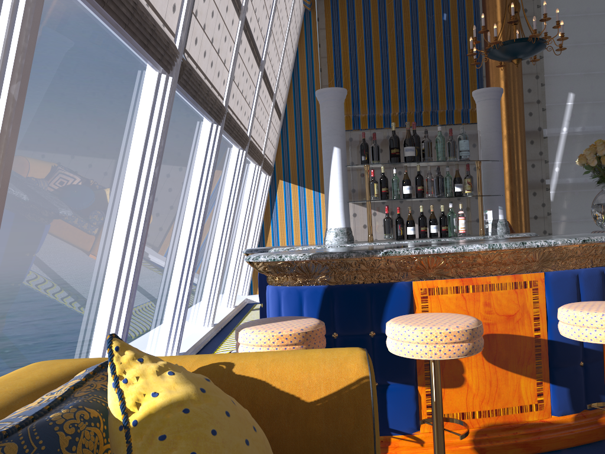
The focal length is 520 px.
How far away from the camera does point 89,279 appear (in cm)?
2148

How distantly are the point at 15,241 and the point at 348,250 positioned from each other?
68.1ft

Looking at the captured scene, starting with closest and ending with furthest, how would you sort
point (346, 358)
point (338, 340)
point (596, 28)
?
point (346, 358), point (338, 340), point (596, 28)

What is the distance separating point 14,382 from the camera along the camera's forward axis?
3.97 ft

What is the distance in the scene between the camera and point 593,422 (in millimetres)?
2726

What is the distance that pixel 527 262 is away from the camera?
8.60 feet

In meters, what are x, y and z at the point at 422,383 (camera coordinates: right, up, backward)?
(0.53, -0.74, -2.57)

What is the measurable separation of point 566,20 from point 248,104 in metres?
6.32

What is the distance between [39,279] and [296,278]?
2069 centimetres

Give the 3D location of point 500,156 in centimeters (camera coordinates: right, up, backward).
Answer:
(144, 58, -405)

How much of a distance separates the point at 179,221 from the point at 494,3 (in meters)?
18.6

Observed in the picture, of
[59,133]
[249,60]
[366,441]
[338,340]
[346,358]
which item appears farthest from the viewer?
[59,133]

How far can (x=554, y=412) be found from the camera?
2670mm

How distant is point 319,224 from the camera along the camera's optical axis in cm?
920

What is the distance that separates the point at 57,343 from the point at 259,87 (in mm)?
18523

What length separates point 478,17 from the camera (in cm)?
900

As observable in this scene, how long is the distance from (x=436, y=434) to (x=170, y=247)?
22407 mm

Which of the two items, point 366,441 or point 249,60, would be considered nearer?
point 366,441

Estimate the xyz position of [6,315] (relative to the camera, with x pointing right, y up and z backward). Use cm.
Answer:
(-1153, -311, -1969)

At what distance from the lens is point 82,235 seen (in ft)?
69.9

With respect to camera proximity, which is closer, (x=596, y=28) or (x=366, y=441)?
(x=366, y=441)

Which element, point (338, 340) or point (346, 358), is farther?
point (338, 340)

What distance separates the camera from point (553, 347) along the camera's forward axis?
2.66 m
